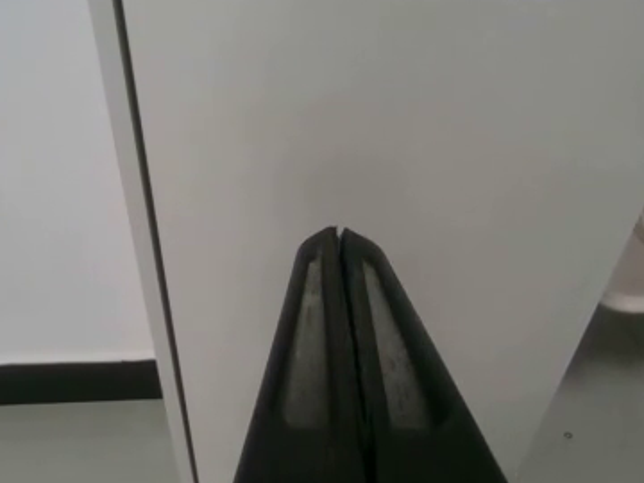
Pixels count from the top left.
Which is nearest the camera out of pixel x=618, y=161 and pixel x=251, y=108?
=> Pixel x=251, y=108
What's the distance between pixel x=548, y=480 and pixel x=251, y=108? I need it in cm.
=> Around 47.3 centimetres
Find the distance between pixel x=548, y=480 and the camera. I need it in cm.
=> Around 53.7 centimetres
